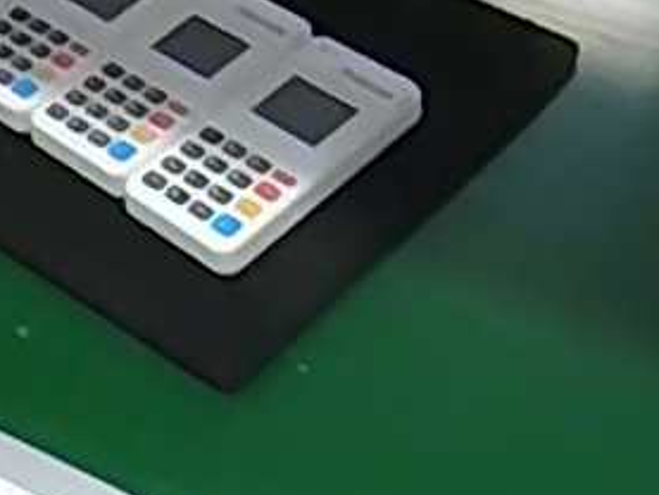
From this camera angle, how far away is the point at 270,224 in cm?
57.2

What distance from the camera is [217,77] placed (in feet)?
2.023

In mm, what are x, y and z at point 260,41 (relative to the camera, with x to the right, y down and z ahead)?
(-30, -88, 627)

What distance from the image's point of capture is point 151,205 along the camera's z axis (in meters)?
0.577

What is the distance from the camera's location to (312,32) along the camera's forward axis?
63.1 centimetres

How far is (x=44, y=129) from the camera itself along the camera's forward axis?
0.605 metres

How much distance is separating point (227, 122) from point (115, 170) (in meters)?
0.050

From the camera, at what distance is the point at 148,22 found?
0.639 metres

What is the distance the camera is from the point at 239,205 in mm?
569

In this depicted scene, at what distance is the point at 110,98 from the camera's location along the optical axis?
609mm

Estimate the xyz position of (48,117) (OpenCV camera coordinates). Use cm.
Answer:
(-11.9, -5.6, 60.6)

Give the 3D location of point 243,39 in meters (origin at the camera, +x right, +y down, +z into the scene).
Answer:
(-0.037, -0.090, 0.630)

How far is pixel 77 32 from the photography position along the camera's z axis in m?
0.637

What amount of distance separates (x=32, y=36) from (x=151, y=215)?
120 millimetres
